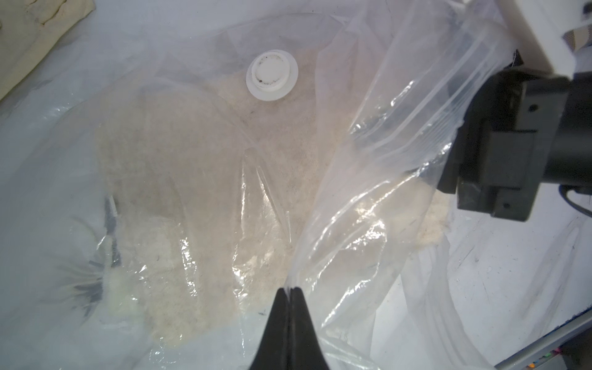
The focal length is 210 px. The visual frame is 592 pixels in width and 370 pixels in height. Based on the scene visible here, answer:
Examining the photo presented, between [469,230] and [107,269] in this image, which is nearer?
[107,269]

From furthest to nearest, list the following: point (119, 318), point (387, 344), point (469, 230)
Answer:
point (469, 230) → point (387, 344) → point (119, 318)

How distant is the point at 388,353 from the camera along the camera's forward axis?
0.276 meters

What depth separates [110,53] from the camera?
0.949ft

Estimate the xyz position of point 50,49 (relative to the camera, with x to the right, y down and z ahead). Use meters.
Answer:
(-0.323, -0.165, 0.274)

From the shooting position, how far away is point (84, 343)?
23.8 cm

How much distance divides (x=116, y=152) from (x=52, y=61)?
0.487 feet

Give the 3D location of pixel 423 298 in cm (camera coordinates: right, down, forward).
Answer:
(18.3, 15.3, 28.9)

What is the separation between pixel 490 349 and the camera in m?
0.294

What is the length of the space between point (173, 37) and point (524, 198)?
0.411 metres

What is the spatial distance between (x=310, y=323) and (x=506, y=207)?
0.413 ft

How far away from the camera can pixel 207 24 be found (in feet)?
1.018

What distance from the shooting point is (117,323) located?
0.801 feet

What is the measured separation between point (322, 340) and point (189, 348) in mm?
161

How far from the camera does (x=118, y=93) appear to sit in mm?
282

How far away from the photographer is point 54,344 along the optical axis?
0.235 metres

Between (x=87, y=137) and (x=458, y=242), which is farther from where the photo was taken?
(x=458, y=242)
